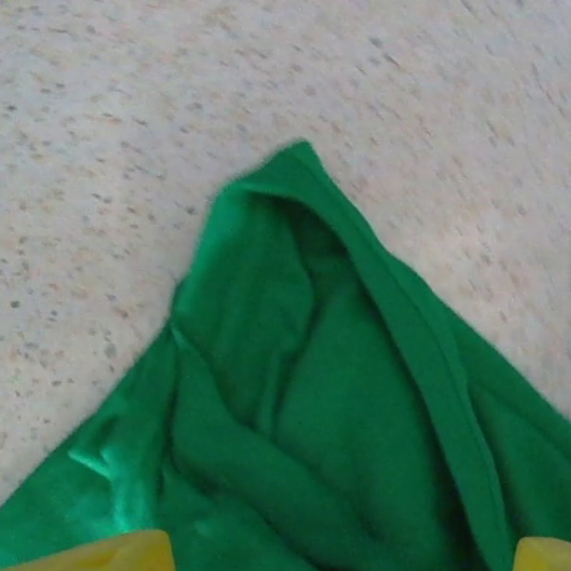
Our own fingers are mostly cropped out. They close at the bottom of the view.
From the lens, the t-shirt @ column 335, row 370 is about 20 cm away.
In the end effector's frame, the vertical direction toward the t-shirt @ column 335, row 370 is down.
